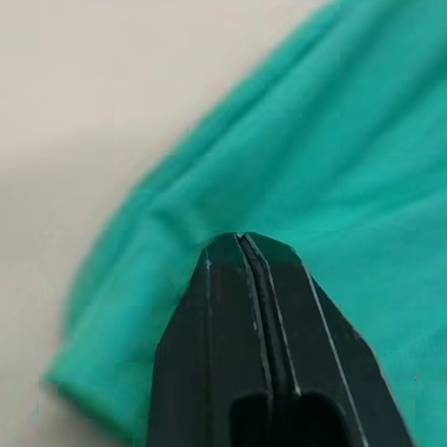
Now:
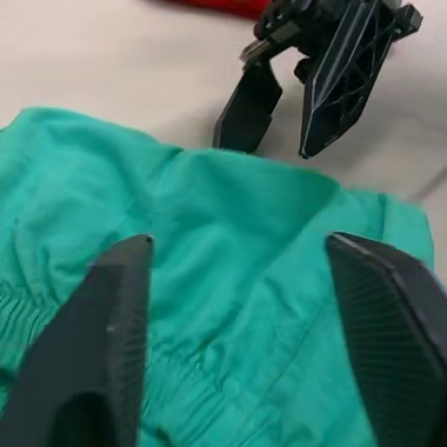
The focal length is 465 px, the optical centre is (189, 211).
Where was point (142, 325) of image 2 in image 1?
on the gripper
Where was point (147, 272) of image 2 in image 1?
on the gripper
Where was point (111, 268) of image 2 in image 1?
on the gripper
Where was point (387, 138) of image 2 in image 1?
out of view
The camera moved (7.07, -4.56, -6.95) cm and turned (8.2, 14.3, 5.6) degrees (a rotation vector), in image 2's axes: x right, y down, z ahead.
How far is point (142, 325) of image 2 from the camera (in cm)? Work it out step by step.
In image 1: it moves with the camera, so can't triangulate
Depth by eye ≈ 7.8 cm
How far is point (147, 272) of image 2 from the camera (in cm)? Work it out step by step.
In image 1: it moves with the camera, so can't triangulate
Depth by eye ≈ 8.7 cm
